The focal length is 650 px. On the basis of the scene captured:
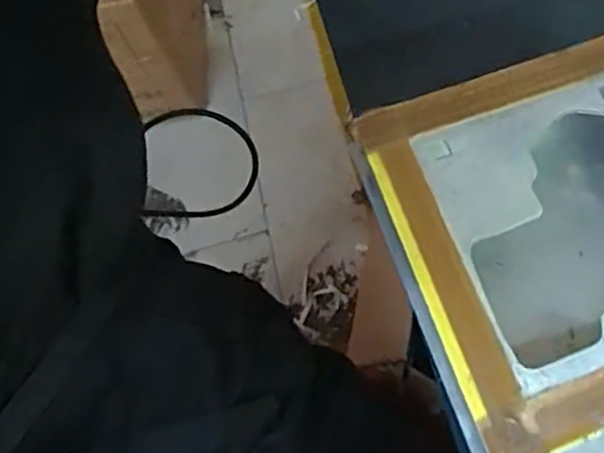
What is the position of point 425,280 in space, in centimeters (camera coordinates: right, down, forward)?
(6.7, 2.8, 35.1)

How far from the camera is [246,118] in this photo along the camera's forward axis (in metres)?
1.30

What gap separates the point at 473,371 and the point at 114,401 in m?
0.25

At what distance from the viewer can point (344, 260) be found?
1186 millimetres

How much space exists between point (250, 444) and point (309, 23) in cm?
109.3

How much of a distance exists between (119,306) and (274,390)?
0.13 metres

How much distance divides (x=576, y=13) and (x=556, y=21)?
0.02 m

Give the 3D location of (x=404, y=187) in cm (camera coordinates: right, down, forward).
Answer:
(6.0, -2.3, 37.3)

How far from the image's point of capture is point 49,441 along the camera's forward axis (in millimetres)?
445

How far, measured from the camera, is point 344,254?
118.8 centimetres

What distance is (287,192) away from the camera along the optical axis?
123.2 cm

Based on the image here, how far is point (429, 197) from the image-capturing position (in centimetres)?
36.7

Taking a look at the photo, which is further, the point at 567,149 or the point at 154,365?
the point at 154,365

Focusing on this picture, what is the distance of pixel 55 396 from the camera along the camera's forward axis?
1.484 ft

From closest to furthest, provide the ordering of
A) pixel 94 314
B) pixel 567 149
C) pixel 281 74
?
1. pixel 567 149
2. pixel 94 314
3. pixel 281 74

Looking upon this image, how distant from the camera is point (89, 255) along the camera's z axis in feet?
1.57

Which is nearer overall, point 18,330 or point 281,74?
point 18,330

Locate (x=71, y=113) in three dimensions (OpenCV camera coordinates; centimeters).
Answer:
(-15.8, -8.2, 48.0)

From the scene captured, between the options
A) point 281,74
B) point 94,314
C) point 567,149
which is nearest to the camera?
point 567,149

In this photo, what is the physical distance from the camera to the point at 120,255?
0.48m

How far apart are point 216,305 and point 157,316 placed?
0.04m

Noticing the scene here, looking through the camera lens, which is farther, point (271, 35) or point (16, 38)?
point (271, 35)

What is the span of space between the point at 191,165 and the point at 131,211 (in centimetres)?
84.9
